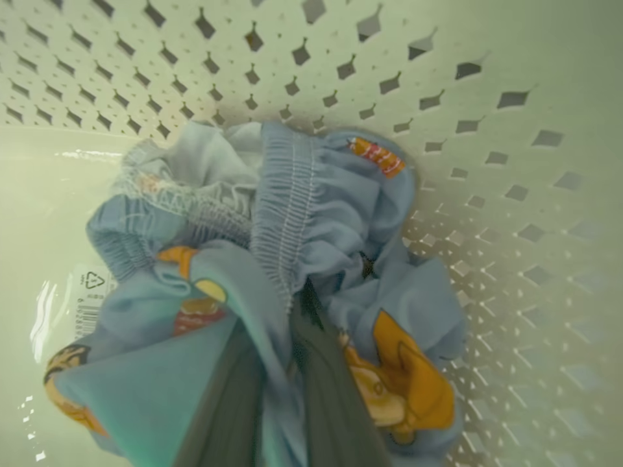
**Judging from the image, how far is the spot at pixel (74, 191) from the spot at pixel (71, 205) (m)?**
About 0.007 meters.

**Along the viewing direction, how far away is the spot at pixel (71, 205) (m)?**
About 0.142 meters.

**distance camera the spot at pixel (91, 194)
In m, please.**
About 0.143 meters.

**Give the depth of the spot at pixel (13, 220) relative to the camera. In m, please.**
About 0.135 meters.

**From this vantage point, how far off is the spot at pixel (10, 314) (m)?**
About 0.139 meters.

